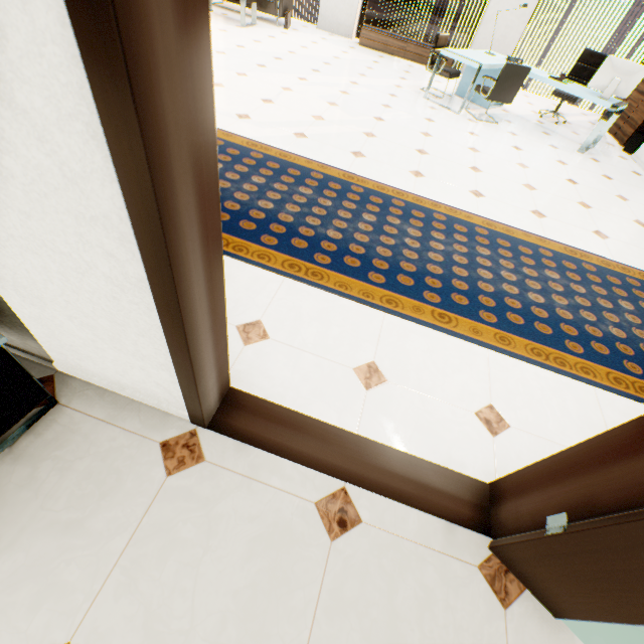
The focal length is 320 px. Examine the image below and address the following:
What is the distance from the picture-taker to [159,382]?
136 cm

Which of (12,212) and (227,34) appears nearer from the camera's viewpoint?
(12,212)

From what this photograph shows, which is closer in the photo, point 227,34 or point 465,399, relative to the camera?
point 465,399

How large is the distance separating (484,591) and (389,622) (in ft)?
1.43

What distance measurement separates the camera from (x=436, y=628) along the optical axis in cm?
124

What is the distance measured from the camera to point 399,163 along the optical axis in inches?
157

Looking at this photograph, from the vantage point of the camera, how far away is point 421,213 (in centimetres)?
326

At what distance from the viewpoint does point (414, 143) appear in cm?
452

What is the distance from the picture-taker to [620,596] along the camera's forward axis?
1.04 meters

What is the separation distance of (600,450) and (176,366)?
1.50m

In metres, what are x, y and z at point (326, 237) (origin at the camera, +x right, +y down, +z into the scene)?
(0.04, -0.70, 2.69)

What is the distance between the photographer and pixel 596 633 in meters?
1.32

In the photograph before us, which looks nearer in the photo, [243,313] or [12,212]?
[12,212]

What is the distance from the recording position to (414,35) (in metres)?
50.0

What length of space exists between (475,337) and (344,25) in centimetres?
1000

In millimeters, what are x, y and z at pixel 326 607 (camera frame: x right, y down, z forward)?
(17, 1075, 1214)

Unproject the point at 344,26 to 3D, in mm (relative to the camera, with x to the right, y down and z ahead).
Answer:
(594, -7746, 8445)

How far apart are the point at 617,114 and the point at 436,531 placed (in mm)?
8007

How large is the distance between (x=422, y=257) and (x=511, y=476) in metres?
1.81

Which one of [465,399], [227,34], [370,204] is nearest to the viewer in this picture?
[465,399]

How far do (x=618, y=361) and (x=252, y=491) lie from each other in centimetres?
274

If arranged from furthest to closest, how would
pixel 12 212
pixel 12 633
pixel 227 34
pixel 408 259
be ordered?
pixel 227 34 > pixel 408 259 > pixel 12 633 > pixel 12 212

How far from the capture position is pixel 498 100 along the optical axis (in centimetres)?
564
